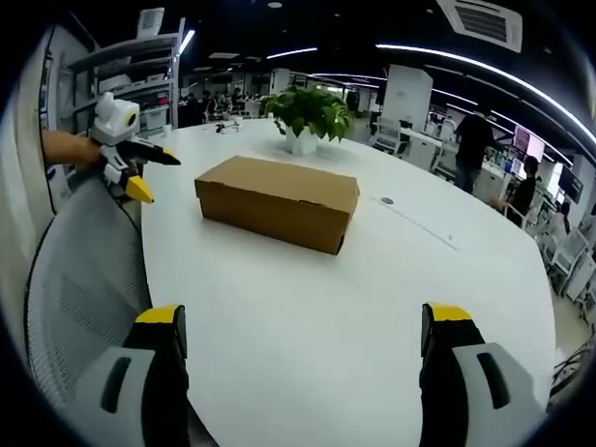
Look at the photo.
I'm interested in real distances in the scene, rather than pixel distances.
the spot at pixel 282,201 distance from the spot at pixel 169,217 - 278 mm
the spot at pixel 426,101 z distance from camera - 3872 mm
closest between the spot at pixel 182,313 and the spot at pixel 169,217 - The spot at pixel 182,313
